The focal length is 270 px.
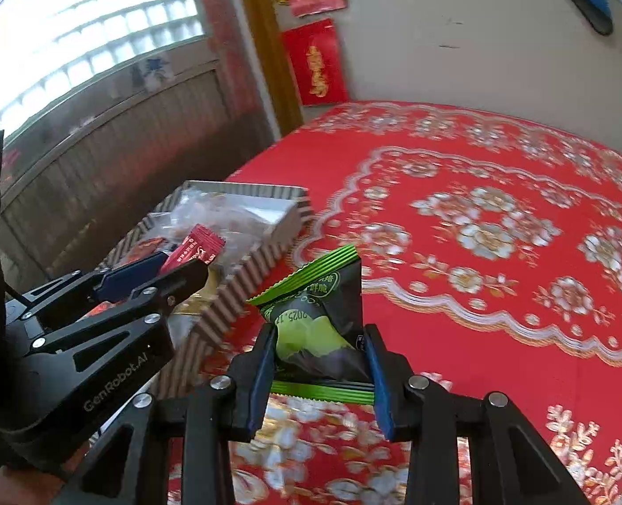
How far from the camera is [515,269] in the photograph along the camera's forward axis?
193 mm

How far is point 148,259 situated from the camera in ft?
0.507

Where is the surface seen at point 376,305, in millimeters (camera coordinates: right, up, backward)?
(51, -41, -206)

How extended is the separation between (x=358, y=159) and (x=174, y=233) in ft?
0.913

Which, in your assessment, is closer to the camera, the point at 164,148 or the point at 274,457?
the point at 274,457

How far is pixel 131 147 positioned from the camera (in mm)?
449

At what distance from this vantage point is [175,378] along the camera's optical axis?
0.562 feet

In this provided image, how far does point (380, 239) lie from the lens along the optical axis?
256 mm

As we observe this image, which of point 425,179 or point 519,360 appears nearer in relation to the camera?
point 519,360

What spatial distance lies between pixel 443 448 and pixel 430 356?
0.131 metres

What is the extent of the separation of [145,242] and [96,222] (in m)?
0.240

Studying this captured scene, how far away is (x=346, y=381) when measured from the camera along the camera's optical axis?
9.0cm

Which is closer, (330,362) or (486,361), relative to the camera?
(330,362)

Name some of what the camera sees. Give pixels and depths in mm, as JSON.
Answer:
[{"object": "striped box", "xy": [233, 297], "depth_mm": 218}, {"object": "red bar", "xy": [196, 249], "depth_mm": 166}]

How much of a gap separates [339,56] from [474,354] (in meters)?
0.732

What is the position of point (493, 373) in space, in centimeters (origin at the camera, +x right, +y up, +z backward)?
(12.4, -8.2, -14.1)

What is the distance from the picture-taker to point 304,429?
149mm

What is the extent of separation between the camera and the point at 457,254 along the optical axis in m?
0.221
